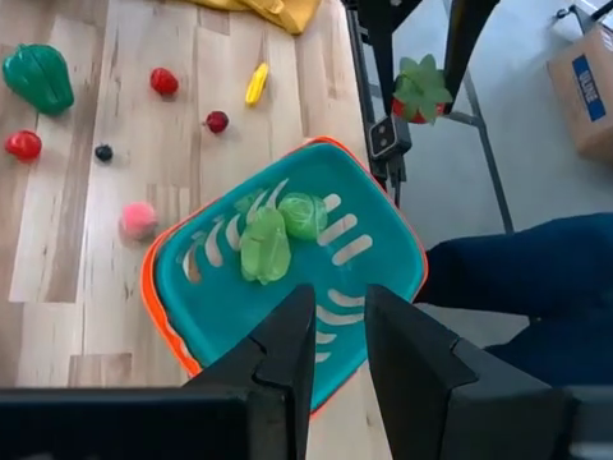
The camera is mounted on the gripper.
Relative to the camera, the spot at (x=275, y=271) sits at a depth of thirty-eight centimetres.
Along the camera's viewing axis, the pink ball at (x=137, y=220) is thirty-five centimetres out.
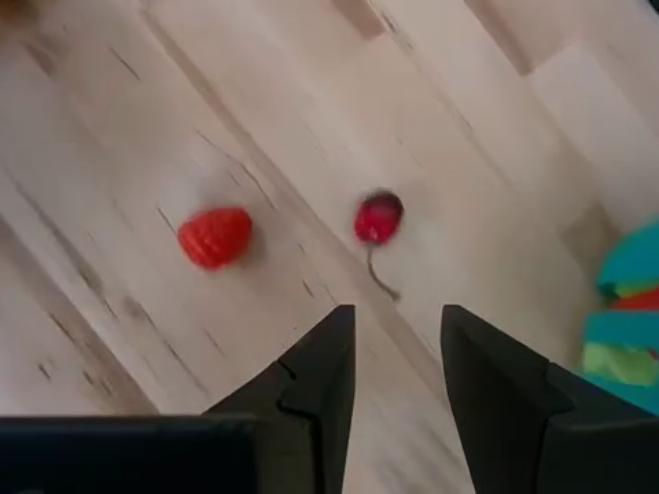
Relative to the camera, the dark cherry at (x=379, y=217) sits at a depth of eighteen centimetres.
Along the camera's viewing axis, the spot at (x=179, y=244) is eighteen centimetres out.
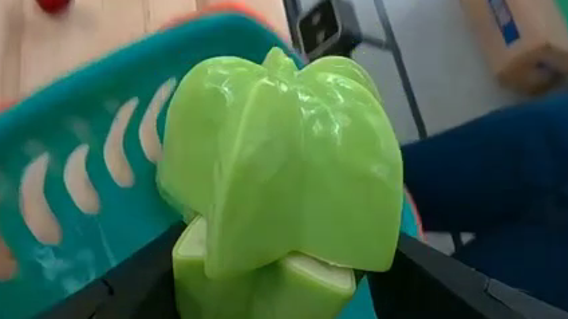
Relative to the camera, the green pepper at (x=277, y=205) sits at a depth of eight centimetres.
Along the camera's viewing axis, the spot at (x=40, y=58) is twenty-five centimetres out.
